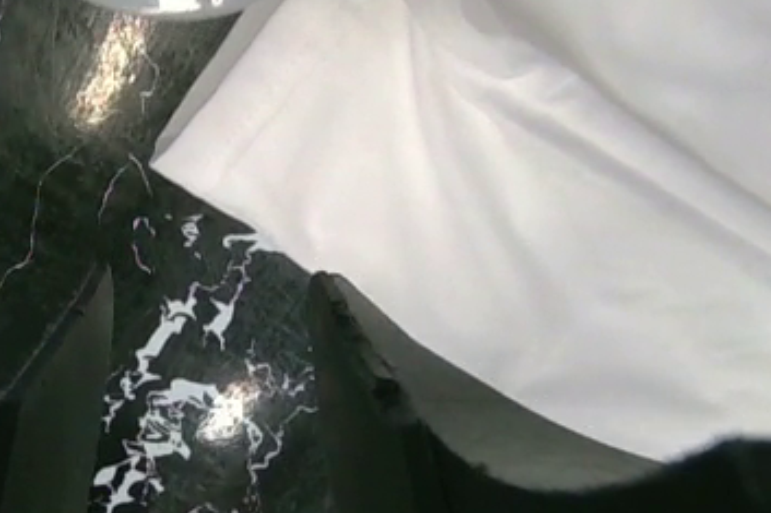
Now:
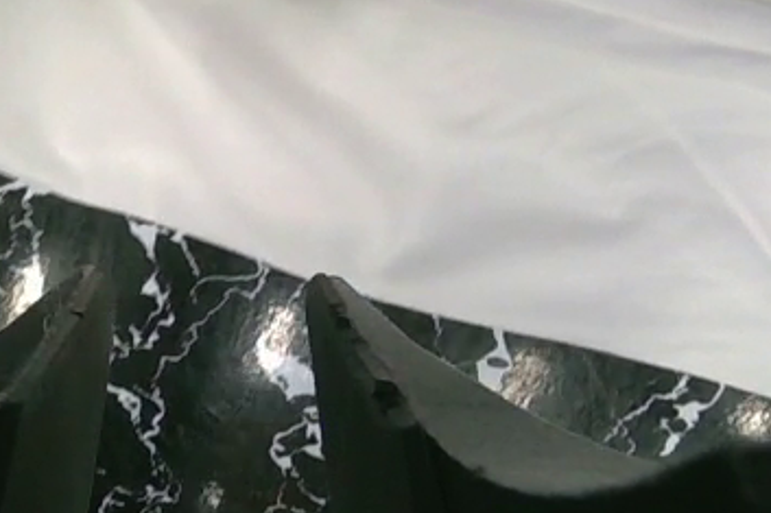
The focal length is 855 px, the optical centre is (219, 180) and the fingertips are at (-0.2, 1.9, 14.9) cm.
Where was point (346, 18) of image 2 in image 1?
[573, 200]
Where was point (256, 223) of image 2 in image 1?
[435, 319]
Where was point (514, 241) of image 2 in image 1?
[632, 393]
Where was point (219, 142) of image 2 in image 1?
[434, 255]
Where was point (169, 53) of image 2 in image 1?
[426, 185]
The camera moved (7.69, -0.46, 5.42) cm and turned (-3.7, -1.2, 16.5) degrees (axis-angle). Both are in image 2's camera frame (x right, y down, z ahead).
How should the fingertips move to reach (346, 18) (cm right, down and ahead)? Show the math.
Same point in image 1: (573, 200)
Lens distortion: small
With the camera's turn undone = (573, 200) rotated by (3.7, 1.2, -16.5) degrees = (579, 40)
Shift in x = 579 − 346 = 233 px
Pixels from centre = 579 − 219 = 360 px
Depth = (focal length × move right − pixels from centre × move ahead) / shift = (855 × 7.69 − 360 × 5.42) / 233 = (6574.95 − 1951.2) / 233 = 4623.75 / 233 = 19.8 cm
Right of the camera = (x − centre x) × depth / focal length = (346 − 219) × 19.8 / 855 = 2.9 cm
Down from the camera = (y − centre y) × depth / focal length = (18 − 180) × 19.8 / 855 = -3.8 cm
From the fingertips = (right, down, depth) − fingertips = (2.9, -3.8, 19.8) − (-0.2, 1.9, 14.9) = (3.1, -5.7, 4.9) cm
Between the fingers? no
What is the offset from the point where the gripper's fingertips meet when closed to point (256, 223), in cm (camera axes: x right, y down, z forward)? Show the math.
Same point in image 1: (435, 319)
Lens distortion: small
With the camera's turn undone = (435, 319) rotated by (3.7, 1.2, -16.5) degrees = (475, 195)
Shift in x = 475 − 256 = 219 px
Pixels from centre = 475 − 219 = 256 px
Depth = (focal length × move right − pixels from centre × move ahead) / shift = (855 × 7.69 − 256 × 5.42) / 219 = (6574.95 − 1387.52) / 219 = 5187.43 / 219 = 23.7 cm
Right of the camera = (x − centre x) × depth / focal length = (256 − 219) × 23.7 / 855 = 1.0 cm
Down from the camera = (y − centre y) × depth / focal length = (223 − 180) × 23.7 / 855 = 1.2 cm
From the fingertips = (right, down, depth) − fingertips = (1.0, 1.2, 23.7) − (-0.2, 1.9, 14.9) = (1.2, -0.7, 8.8) cm
Between the fingers? no
